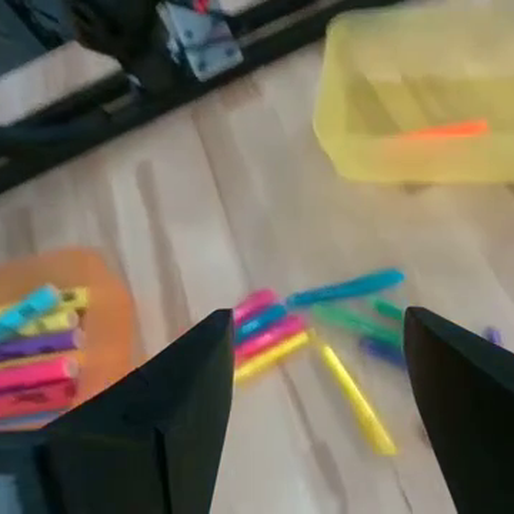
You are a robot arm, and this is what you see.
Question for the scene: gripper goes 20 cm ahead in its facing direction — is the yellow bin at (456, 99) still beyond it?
yes

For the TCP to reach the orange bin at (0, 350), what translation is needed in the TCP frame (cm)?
left by 24.2 cm, down by 15.1 cm and forward by 22.7 cm

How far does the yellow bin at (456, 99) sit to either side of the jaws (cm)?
right by 13.6 cm

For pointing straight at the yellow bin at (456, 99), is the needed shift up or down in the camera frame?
up

